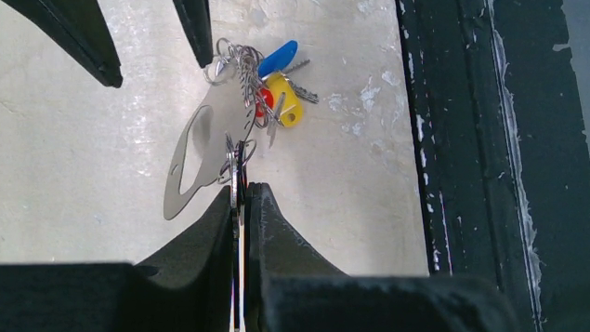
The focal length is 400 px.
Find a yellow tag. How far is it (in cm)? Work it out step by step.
Pixel: (278, 84)
Endpoints: (271, 74), (297, 123)
Apparent size = sqrt((297 - 271)^2 + (123 - 74)^2) = 55 px
Actual size ≈ 4.1 cm
Depth = focal length * actual size / apparent size = 400 * 4.1 / 55 = 29.8 cm
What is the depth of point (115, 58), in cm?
14.4
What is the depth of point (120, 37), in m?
0.313
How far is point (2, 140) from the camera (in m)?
0.311
